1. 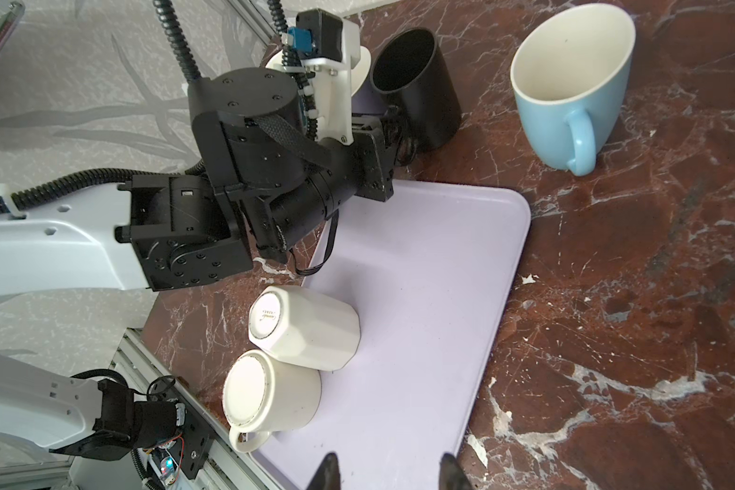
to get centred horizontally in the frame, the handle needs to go left.
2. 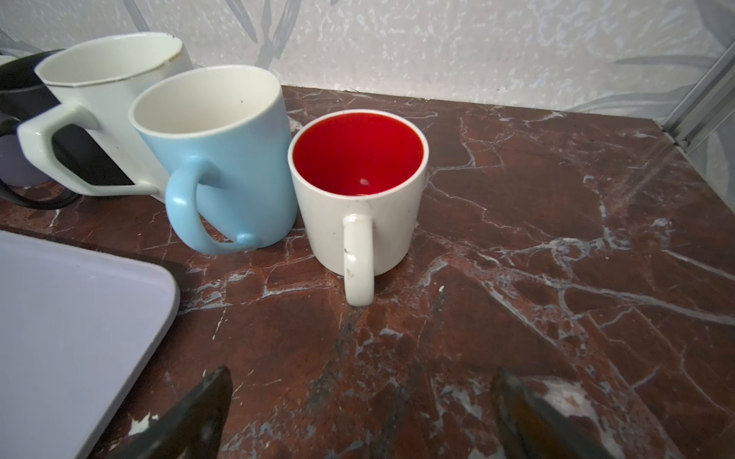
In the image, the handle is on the left.
